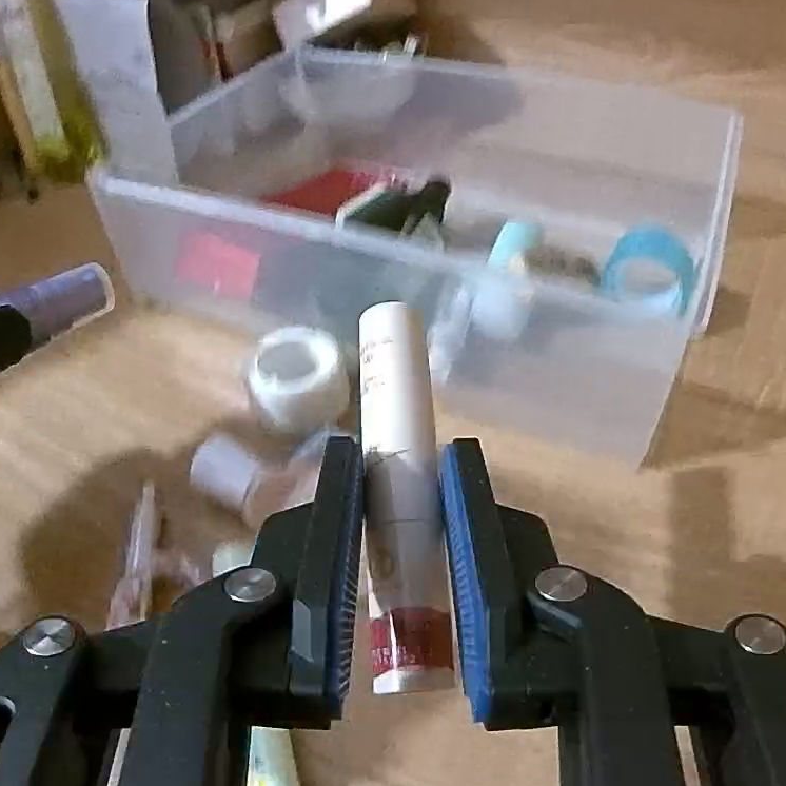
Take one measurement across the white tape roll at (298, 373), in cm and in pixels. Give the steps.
Actual size ≈ 4.2 cm
Edges: (281, 329), (315, 430)
Size in pixels = √((315 − 281)² + (430 − 329)²) = 107 px
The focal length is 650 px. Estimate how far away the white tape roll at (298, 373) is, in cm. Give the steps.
Depth = focal length × actual size / size in pixels = 650 × 4.2 / 107 = 25.5 cm
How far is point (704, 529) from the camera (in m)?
0.191
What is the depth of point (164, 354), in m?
0.288
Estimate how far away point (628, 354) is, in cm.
18.3
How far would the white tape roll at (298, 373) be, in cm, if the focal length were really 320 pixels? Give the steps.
Depth = focal length × actual size / size in pixels = 320 × 4.2 / 107 = 12.6 cm
